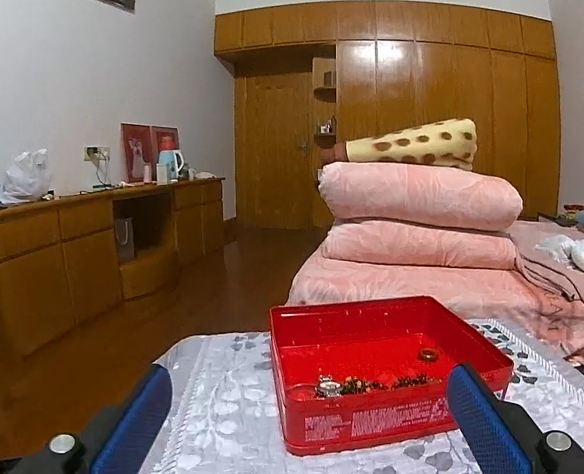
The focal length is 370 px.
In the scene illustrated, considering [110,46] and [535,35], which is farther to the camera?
[535,35]

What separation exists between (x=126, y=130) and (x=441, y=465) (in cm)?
272.8

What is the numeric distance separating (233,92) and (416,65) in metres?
2.119

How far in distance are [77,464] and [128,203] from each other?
7.848ft

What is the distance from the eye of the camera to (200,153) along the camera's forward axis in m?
3.494

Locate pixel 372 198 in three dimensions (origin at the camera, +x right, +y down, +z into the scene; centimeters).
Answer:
(24.1, -11.7, 107.8)

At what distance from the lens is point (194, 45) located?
10.401 ft

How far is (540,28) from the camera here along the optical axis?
2.681 meters

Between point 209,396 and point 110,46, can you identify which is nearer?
point 209,396

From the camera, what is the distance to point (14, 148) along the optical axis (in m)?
1.496

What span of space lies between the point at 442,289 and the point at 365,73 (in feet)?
9.497

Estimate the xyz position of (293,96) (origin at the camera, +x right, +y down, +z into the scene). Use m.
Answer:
(0.005, -1.580, 3.917)

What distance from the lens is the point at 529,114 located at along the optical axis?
9.523 ft

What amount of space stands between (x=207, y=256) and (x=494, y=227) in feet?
7.385

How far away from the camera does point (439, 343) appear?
49.9cm

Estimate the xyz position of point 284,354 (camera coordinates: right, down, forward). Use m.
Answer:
(-0.011, 0.165, 0.498)

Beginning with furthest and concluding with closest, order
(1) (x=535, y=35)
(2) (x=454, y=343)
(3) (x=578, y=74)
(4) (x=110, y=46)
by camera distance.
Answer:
(1) (x=535, y=35), (3) (x=578, y=74), (4) (x=110, y=46), (2) (x=454, y=343)

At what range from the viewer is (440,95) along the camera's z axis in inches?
122.14

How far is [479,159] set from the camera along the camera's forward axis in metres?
3.121

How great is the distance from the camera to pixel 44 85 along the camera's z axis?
163.4 centimetres

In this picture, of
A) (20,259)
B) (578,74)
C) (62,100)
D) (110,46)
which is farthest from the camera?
(578,74)

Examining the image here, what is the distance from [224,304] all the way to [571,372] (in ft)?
5.814

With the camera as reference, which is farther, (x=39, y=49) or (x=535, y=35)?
(x=535, y=35)
